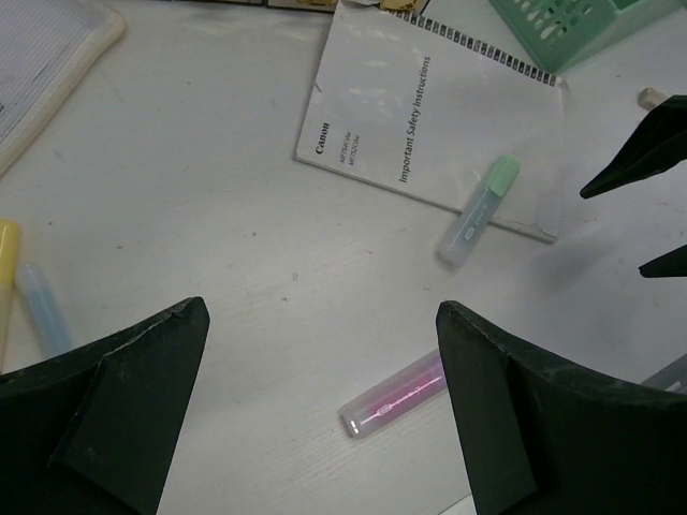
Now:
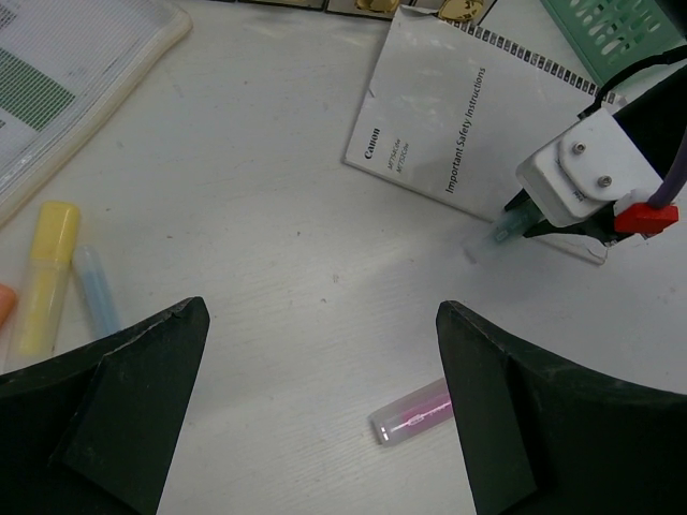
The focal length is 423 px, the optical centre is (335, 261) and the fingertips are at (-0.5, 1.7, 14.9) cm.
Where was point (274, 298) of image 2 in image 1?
[233, 301]
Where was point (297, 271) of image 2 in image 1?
[256, 272]
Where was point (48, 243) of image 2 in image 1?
out of view
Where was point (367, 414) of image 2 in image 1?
[336, 409]
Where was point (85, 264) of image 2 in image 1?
[29, 282]
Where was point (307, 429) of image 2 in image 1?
[277, 430]
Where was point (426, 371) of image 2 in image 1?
[390, 361]
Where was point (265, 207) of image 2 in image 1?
[218, 210]
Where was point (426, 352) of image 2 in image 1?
[391, 343]
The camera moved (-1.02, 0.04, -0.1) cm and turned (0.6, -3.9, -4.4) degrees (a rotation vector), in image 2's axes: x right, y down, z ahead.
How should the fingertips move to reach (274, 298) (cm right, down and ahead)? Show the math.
Same point in image 1: (233, 301)
Lens distortion: small
Corrected for the turn = (233, 301) rotated by (-0.6, 3.9, 4.4) degrees = (260, 298)
Parallax in x = 260 - 274 = -14 px
Pixels from centre = 260 - 335 = -75 px
Depth = (focal length · move right - pixels from centre · move ahead) / parallax = (423 · (-1.02) - (-75) · (-0.1)) / (-14) = (-431.46 - 7.5) / (-14) = -438.96 / (-14) = 31.4 cm
Right of the camera = (x - centre x) · depth / focal length = (274 - 335) · 31.4 / 423 = -4.5 cm
Down from the camera = (y - centre y) · depth / focal length = (298 - 261) · 31.4 / 423 = 2.7 cm
From the fingertips = (right, down, depth) - fingertips = (-4.5, 2.7, 31.4) - (-0.5, 1.7, 14.9) = (-4.0, 1.0, 16.5) cm
Between the fingers? no
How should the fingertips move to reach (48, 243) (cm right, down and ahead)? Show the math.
Same point in image 1: out of view, so can't triangulate
Depth ≈ 27.5 cm
Right of the camera ≈ -18.9 cm
Down from the camera ≈ -1.2 cm
From the fingertips = (right, down, depth) - fingertips = (-18.9, -1.2, 27.5) - (-0.5, 1.7, 14.9) = (-18.4, -2.9, 12.6) cm
Between the fingers? no
